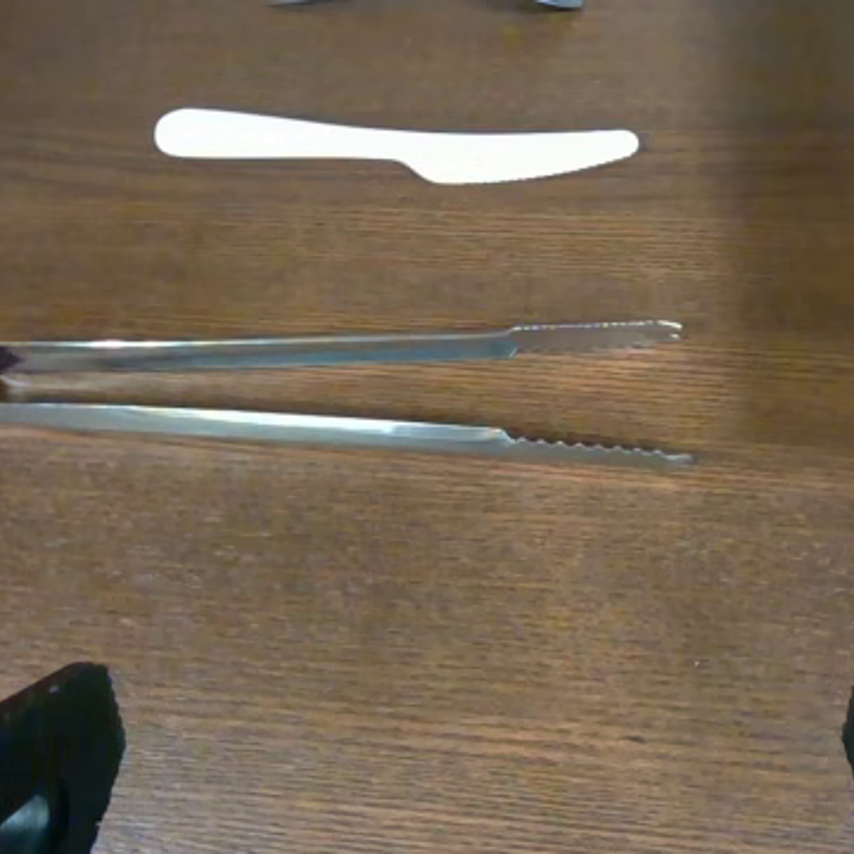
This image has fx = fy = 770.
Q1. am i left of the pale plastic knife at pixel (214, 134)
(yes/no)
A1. No

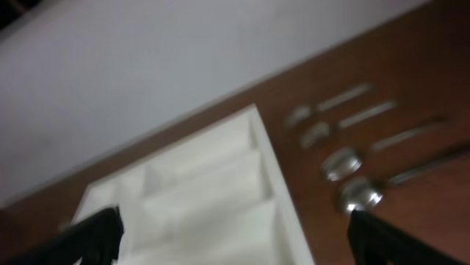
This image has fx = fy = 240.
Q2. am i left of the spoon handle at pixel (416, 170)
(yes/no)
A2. Yes

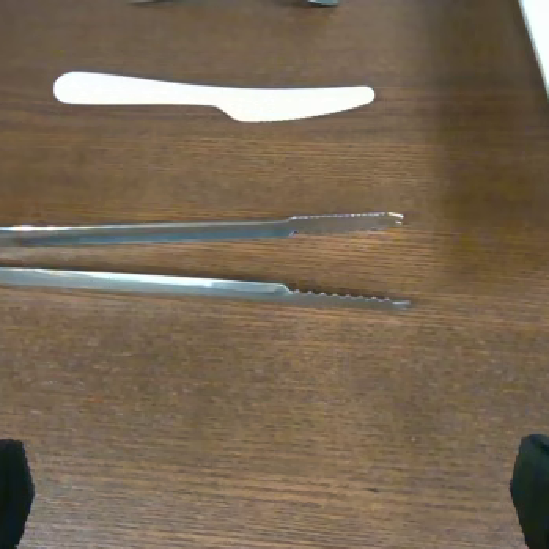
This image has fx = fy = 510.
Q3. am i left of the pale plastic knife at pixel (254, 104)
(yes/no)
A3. No

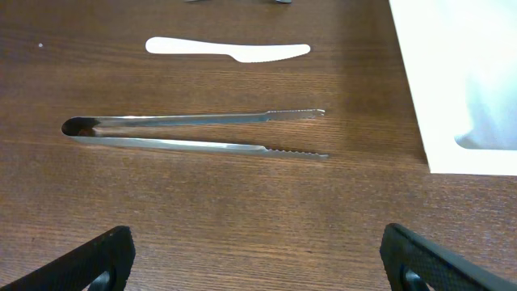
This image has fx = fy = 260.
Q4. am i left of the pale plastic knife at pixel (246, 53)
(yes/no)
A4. No

